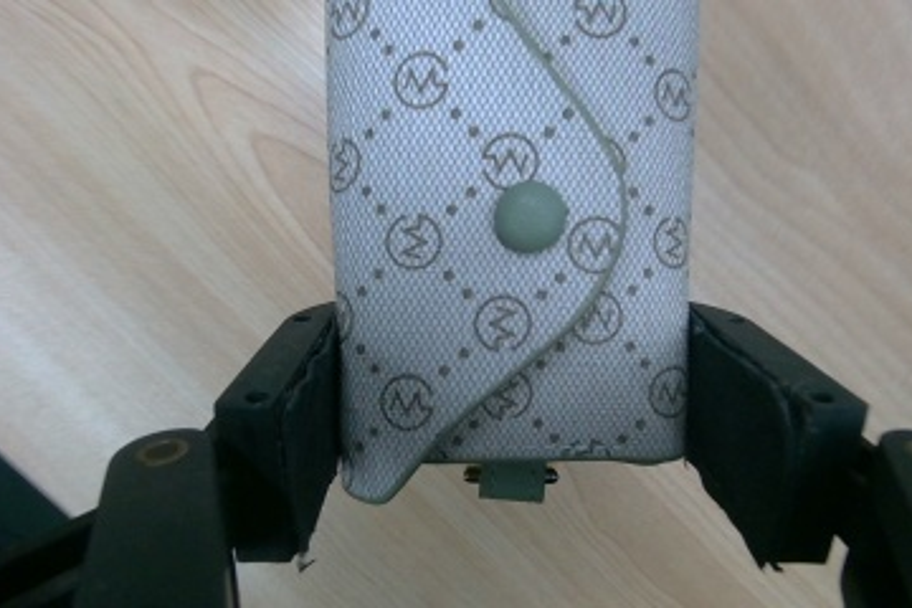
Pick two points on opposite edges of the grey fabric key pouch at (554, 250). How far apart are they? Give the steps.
Real size ≈ 5.4 cm
Edges: (335, 250), (687, 250)
Apparent size = 687 - 335 = 352 px
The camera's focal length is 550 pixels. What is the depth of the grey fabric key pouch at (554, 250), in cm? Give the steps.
Depth = focal length · real size / apparent size = 550 · 5.4 / 352 = 8.4 cm
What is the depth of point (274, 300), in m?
0.185
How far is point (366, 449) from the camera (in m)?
0.087
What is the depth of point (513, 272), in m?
0.081
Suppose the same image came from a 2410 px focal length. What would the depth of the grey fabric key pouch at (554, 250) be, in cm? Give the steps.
Depth = focal length · real size / apparent size = 2410 · 5.4 / 352 = 37.0 cm
